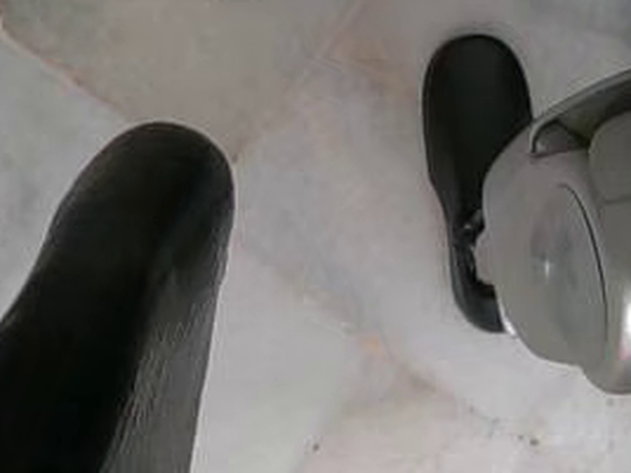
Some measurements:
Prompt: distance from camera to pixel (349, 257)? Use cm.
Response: Estimated at 62 centimetres.

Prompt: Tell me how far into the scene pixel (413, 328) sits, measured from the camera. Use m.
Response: Roughly 0.63 metres.

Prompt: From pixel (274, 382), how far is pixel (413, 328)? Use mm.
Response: Roughly 99 millimetres in a straight line.

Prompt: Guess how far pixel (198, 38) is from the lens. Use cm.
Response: Approximately 59 centimetres.

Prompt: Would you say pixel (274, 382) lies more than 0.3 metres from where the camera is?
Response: yes

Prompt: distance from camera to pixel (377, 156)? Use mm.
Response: Close to 606 millimetres.

